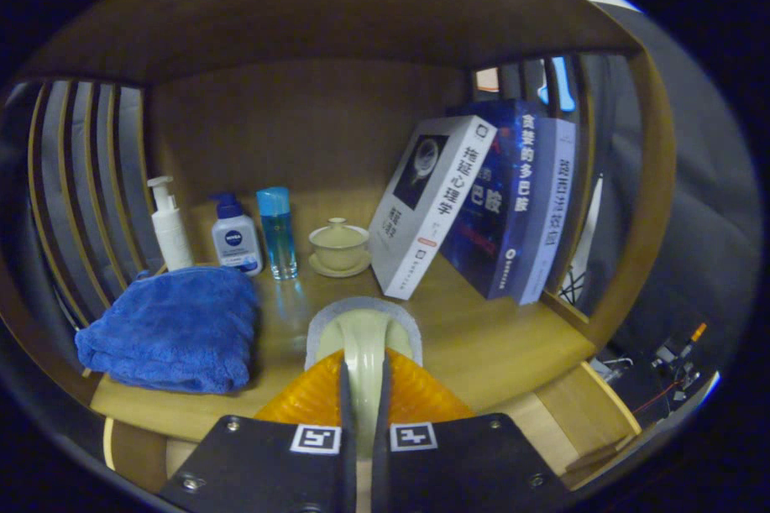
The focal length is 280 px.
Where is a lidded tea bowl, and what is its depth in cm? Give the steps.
Location: (338, 245)
Opposite edges: (312, 247), (368, 247)
Span in pixels = 368 - 312 = 56 px
Actual span ≈ 7.2 cm
Distance from the camera = focal length * actual span / span in pixels = 280 * 7.2 / 56 = 36.0 cm
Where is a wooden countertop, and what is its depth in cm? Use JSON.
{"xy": [495, 337], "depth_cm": 25.1}
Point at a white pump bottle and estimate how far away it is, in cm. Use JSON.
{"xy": [169, 225], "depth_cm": 30.1}
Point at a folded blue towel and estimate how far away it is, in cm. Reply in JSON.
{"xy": [176, 327], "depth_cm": 18.2}
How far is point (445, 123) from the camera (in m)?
0.302
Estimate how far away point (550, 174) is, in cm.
22.8
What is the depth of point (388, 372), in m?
0.109
